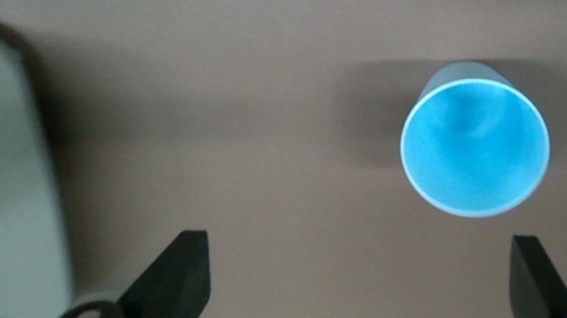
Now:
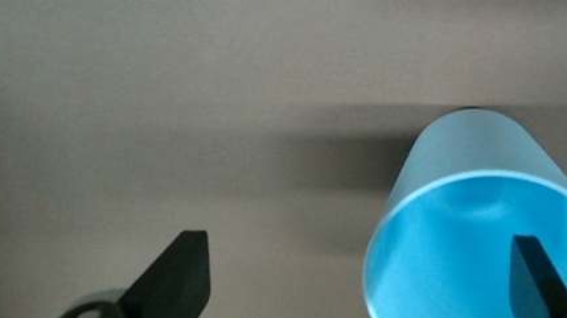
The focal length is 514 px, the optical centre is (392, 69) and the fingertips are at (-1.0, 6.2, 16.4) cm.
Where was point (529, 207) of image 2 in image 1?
[503, 126]
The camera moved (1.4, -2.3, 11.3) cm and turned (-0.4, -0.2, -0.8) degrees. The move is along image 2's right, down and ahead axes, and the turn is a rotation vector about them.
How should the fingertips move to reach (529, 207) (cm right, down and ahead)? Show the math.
In image 1: (503, 126)
Lens distortion: small
Corrected for the turn = (503, 126) rotated by (0.4, 0.2, 0.8) degrees = (504, 124)
Parallax in y = 124 − 207 = -83 px
Pixels from centre = 124 − 69 = 55 px
Depth = (focal length × move down − pixels from centre × move ahead) ÷ parallax = (514 × (-2.3) − 55 × 11.3) ÷ (-83) = (-1182.2 − 621.5) ÷ (-83) = -1803.7 ÷ (-83) = 21.7 cm
Right of the camera = (x − centre x) × depth ÷ focal length = (529 − 392) × 21.7 ÷ 514 = 5.8 cm
Down from the camera = (y − centre y) × depth ÷ focal length = (207 − 69) × 21.7 ÷ 514 = 5.8 cm
From the fingertips = (right, down, depth) − fingertips = (5.8, 5.8, 21.7) − (-1.0, 6.2, 16.4) = (6.8, -0.4, 5.3) cm
Would the fingertips close on that exact spot? no
